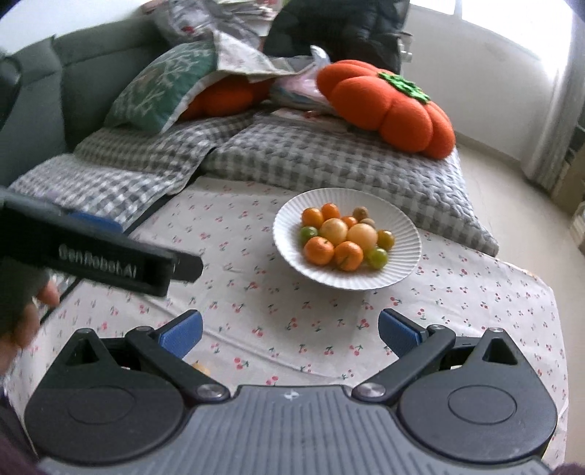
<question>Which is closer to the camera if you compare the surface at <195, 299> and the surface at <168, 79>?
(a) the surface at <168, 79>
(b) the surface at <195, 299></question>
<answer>b</answer>
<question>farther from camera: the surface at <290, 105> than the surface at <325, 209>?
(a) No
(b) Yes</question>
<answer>b</answer>
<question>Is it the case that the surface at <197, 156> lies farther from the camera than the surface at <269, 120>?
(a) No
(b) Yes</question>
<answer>a</answer>
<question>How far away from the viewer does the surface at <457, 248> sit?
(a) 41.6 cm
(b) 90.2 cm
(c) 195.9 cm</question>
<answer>a</answer>
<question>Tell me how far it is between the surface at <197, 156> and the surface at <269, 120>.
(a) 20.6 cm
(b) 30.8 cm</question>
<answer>a</answer>
